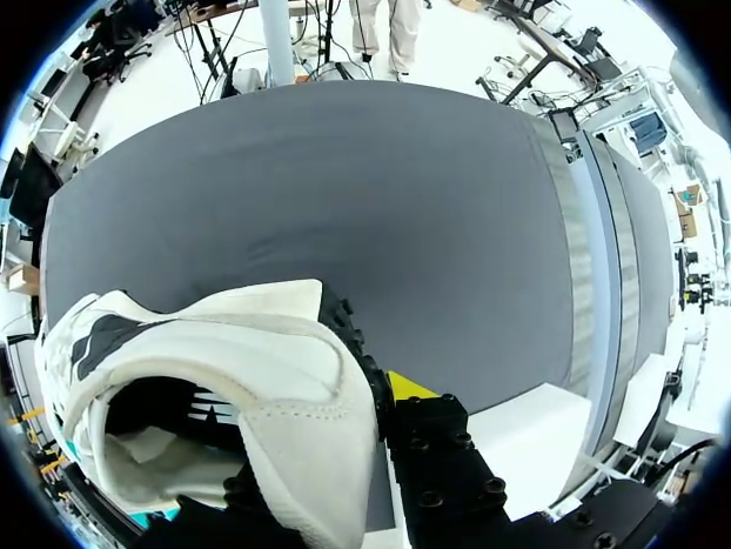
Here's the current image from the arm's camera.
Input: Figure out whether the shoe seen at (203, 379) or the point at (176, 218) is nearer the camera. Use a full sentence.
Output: Of the point at (176, 218) and the shoe seen at (203, 379), the one in front from the camera's view is the shoe seen at (203, 379).
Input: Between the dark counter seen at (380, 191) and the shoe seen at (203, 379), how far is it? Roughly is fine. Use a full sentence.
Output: The distance of the shoe seen at (203, 379) from the dark counter seen at (380, 191) is about 367 millimeters.
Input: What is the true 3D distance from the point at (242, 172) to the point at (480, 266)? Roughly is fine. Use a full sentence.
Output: The estimated distance from the point at (480, 266) to the point at (242, 172) is 433 millimeters.
